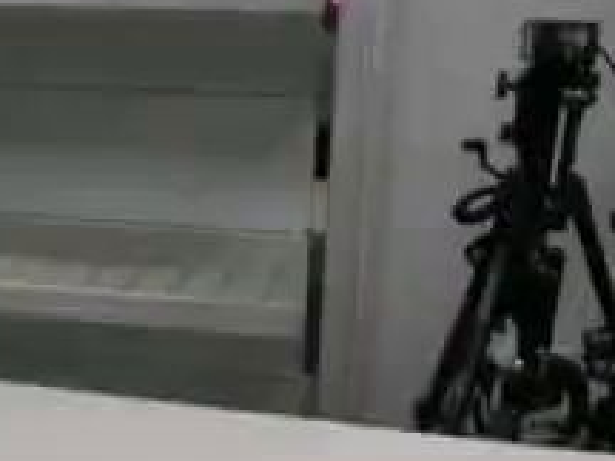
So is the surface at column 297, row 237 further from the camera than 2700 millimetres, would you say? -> Nope
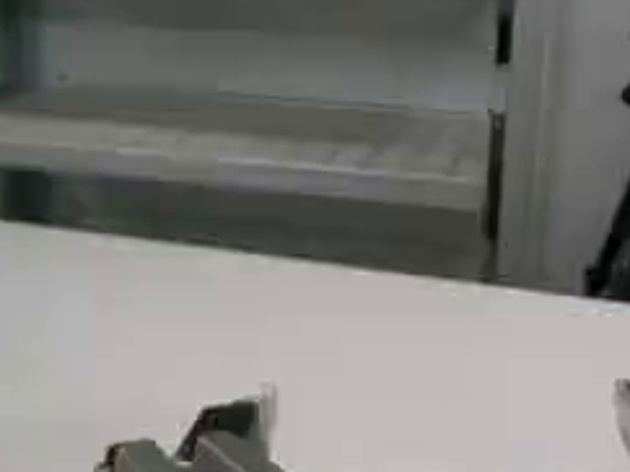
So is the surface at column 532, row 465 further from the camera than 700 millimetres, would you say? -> Nope
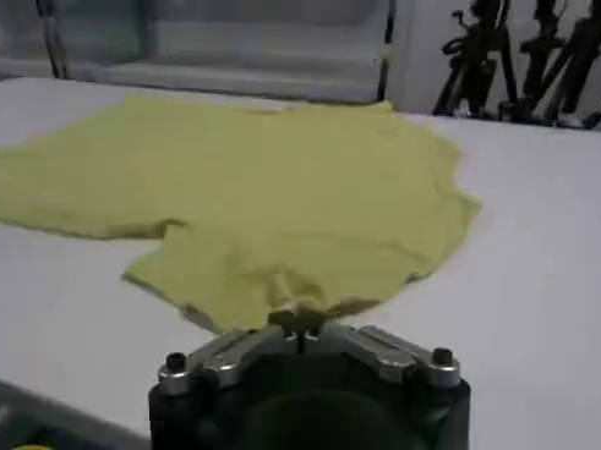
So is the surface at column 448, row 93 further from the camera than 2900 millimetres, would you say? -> Nope
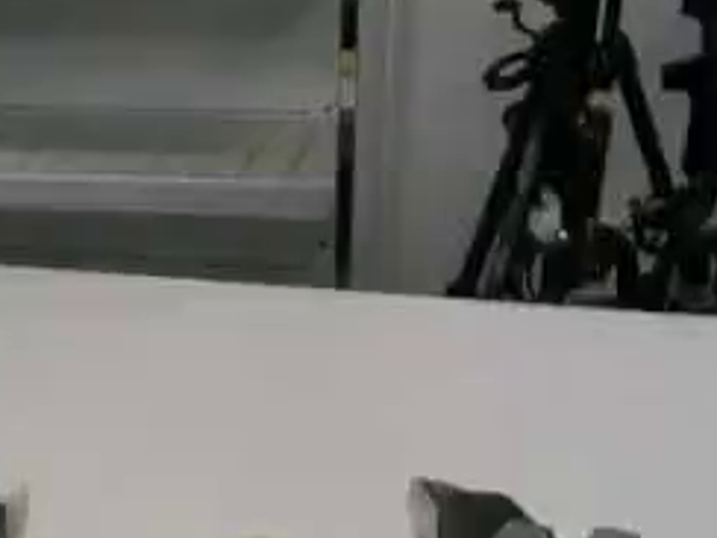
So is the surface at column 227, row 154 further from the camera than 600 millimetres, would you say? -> Yep
